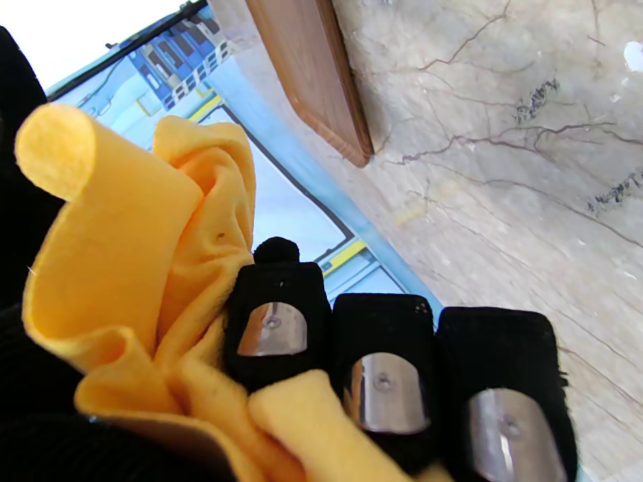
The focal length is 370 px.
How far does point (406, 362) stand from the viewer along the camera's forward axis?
66 millimetres

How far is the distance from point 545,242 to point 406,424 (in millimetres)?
211

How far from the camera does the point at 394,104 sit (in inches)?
11.89

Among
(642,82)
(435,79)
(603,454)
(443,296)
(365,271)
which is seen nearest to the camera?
(642,82)

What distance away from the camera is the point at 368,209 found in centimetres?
55.3

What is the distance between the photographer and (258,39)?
574 millimetres

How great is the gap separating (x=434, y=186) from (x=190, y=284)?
27.5cm

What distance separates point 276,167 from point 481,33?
0.558 meters

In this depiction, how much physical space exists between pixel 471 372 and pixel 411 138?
0.881 ft

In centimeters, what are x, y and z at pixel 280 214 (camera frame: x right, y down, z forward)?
(-7.3, -4.5, 63.8)

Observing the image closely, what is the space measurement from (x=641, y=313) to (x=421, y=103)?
0.178 meters

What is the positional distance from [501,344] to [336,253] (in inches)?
19.73

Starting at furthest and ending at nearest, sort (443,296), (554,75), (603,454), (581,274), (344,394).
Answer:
1. (443,296)
2. (603,454)
3. (581,274)
4. (554,75)
5. (344,394)

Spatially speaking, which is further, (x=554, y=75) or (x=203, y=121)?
(x=203, y=121)

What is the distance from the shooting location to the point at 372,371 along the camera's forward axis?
6.4 cm

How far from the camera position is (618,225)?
0.175 m

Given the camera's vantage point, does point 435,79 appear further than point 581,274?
Yes

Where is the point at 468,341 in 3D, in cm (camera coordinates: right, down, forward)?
(2.7, 1.9, 7.0)

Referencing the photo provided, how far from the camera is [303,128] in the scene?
2.074ft

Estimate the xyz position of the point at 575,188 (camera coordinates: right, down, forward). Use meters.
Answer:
(0.123, -0.025, 0.185)

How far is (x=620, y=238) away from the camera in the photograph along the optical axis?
17.7cm

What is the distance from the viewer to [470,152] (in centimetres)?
24.4

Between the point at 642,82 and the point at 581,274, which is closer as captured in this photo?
the point at 642,82
